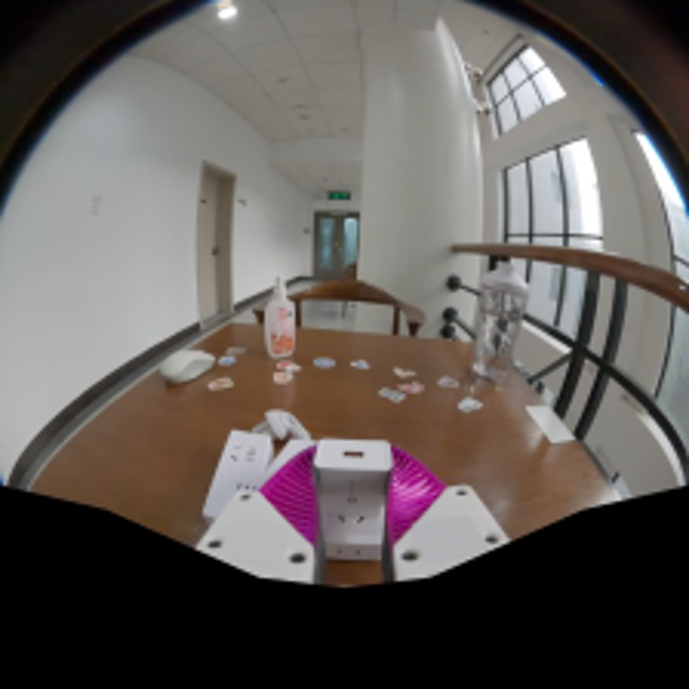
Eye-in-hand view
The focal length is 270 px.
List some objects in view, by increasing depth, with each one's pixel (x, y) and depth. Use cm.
1. white paper card: [545, 416]; 31.8 cm
2. white computer mouse: [179, 367]; 36.2 cm
3. small sticker: [469, 404]; 36.3 cm
4. clear plastic bottle: [502, 299]; 37.2 cm
5. small sticker: [392, 395]; 38.8 cm
6. clear plastic bottle: [281, 312]; 45.7 cm
7. brown wooden chair: [333, 290]; 116.8 cm

